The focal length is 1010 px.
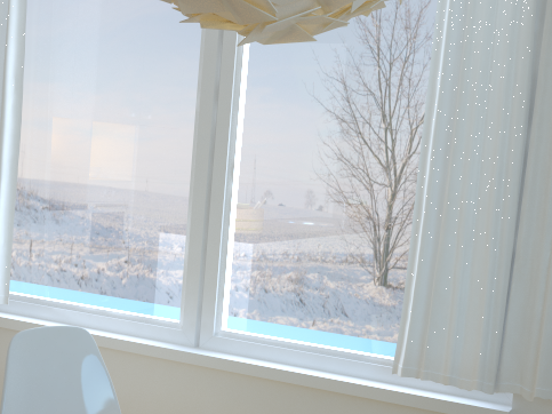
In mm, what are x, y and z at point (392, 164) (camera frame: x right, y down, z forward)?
(458, -168, 4033)

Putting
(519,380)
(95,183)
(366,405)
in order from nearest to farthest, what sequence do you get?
(519,380), (366,405), (95,183)

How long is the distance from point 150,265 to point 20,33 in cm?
125

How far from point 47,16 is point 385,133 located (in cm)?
177

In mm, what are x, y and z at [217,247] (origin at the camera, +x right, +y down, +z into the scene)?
(-251, 174, 4329)

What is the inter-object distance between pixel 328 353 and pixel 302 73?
1154 millimetres

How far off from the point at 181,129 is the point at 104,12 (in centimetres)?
68

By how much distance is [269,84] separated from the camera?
14.0ft

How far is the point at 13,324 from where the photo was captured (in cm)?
466

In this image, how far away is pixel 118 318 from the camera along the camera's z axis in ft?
15.0

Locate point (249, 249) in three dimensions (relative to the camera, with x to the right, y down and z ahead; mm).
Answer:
(-113, 183, 4300)

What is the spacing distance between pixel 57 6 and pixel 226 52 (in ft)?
3.12

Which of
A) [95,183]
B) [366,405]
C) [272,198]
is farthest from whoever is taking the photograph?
[95,183]

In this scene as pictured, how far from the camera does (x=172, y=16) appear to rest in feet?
14.6

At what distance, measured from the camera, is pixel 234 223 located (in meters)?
4.33

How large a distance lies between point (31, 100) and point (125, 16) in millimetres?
638

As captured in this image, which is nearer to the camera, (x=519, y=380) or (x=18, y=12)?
(x=519, y=380)

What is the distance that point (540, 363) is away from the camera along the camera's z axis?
3.58 meters

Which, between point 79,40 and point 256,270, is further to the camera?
point 79,40

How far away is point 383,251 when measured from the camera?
13.3ft

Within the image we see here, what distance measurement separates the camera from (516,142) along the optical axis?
143 inches

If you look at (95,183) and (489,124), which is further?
(95,183)

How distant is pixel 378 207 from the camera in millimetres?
4058
